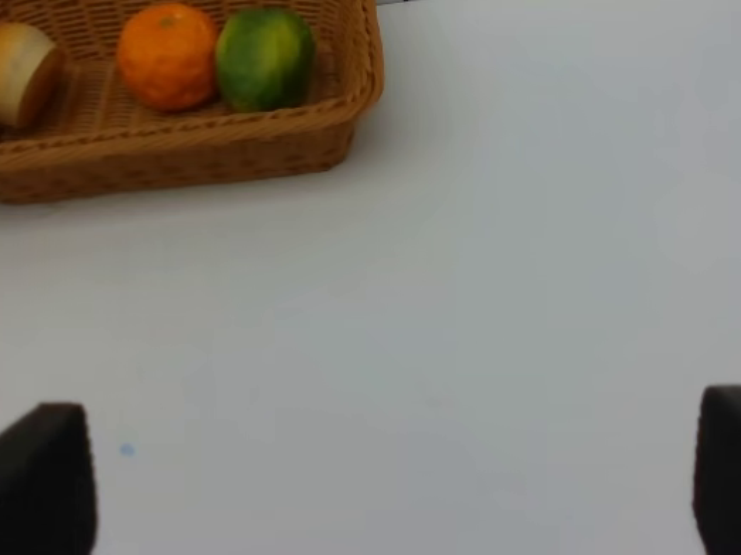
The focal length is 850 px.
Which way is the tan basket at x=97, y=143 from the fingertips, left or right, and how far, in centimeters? left by 15.9cm
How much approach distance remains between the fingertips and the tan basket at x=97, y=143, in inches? 15.0in
